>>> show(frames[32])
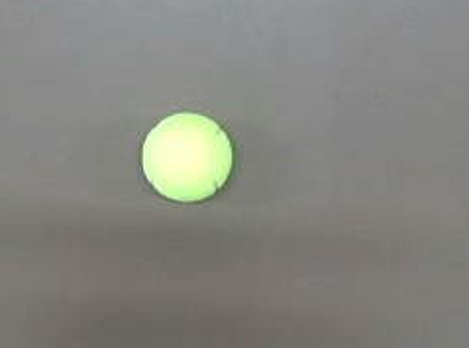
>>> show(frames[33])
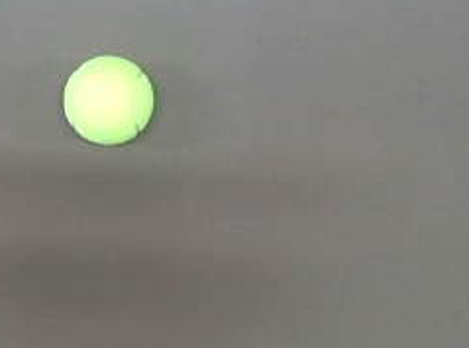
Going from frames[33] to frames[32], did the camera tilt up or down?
up
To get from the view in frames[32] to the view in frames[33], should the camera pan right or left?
right
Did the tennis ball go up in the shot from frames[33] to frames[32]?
no
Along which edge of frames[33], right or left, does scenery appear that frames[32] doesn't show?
right
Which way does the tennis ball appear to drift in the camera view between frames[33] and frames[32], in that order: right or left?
right
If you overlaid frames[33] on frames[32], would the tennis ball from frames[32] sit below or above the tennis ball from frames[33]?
below
